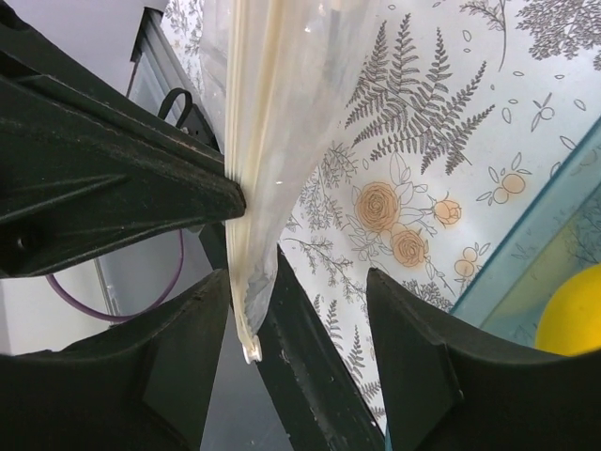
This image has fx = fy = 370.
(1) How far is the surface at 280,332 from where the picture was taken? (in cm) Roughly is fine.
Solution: 38cm
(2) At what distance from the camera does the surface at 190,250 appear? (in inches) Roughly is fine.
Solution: 20in
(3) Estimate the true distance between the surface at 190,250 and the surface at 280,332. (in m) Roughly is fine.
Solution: 0.21m
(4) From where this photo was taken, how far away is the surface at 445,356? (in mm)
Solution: 69mm
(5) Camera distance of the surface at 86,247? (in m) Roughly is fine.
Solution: 0.12m
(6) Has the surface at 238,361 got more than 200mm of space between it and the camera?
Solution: yep
